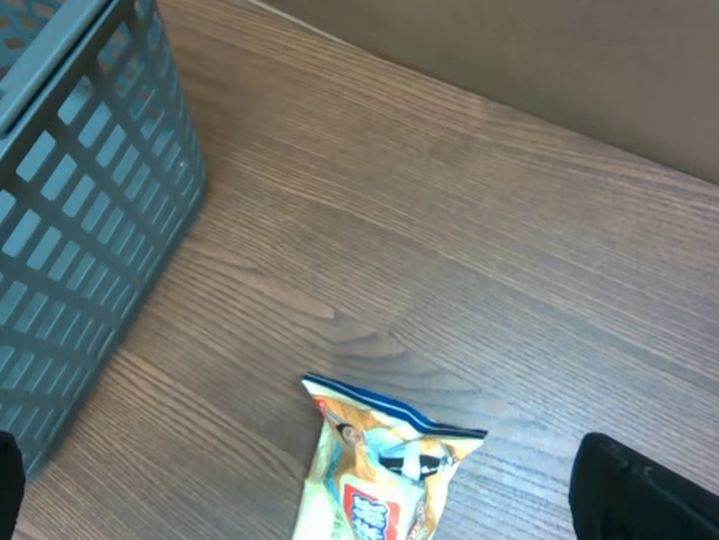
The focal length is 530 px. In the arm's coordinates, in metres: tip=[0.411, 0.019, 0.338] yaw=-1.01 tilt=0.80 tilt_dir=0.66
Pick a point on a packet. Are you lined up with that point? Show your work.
Packet: pixel (388, 453)
Spot straight below the gripper: (329, 463)
Offset right in the picture ≈ 0.042 m
Offset up in the picture ≈ 0.007 m
Picture right, in the arm's axes = (cos(yaw), sin(yaw)) = (cos(-1.01), sin(-1.01)) = (0.532, -0.847)
Picture up, in the arm's axes = (-sin(yaw), cos(yaw)) = (0.847, 0.532)
Move = offset right × picture right + offset up × picture up = 0.042 × (0.532, -0.847) + 0.007 × (0.847, 0.532) = (0.028, -0.032) m
New position = tip + move = (0.411, 0.019) + (0.028, -0.032) = (0.439, -0.013) m
Length of the move = √(0.028² + (-0.032)²) = 0.043 m
Lined up (within 0.02 m)? 0.043 ≥ 0.02, so no
